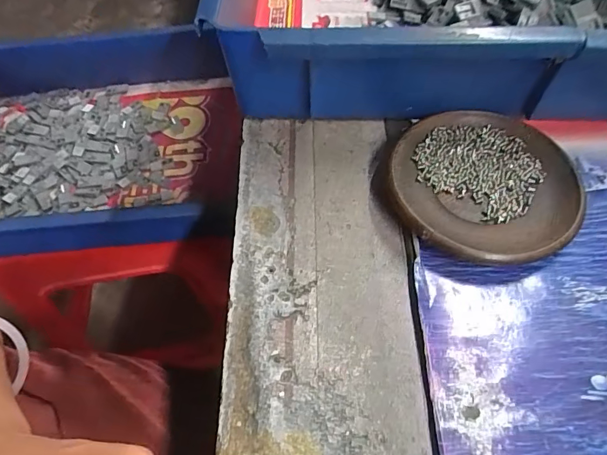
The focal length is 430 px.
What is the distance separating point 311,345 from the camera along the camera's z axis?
0.23 metres

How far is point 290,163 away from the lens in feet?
0.95

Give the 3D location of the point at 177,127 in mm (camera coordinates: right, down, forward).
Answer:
(-159, -127, 544)

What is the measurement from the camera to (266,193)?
27.7cm

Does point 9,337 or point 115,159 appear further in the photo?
point 115,159

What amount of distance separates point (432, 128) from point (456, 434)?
0.18 meters

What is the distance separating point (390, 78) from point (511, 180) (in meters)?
0.10

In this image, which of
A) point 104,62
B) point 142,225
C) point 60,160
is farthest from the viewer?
point 104,62

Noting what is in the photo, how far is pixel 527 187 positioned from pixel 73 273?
0.47 m

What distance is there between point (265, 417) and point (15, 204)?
42.7 cm

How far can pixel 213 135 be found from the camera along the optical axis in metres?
0.54

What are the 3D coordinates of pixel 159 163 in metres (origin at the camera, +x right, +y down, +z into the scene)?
(-0.171, -0.076, 0.508)

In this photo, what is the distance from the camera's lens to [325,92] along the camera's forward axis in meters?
0.28

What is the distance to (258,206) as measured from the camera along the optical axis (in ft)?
0.89

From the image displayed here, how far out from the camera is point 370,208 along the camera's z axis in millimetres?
270

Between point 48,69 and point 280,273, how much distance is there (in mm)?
529

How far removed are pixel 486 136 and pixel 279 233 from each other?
5.97 inches

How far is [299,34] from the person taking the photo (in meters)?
0.24

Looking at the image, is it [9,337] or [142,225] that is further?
[142,225]

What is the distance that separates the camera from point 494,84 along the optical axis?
0.880 feet

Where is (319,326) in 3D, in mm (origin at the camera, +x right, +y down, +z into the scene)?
(8, 53, 231)

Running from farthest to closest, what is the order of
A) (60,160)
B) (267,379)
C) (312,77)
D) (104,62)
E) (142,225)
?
(104,62) → (60,160) → (142,225) → (312,77) → (267,379)
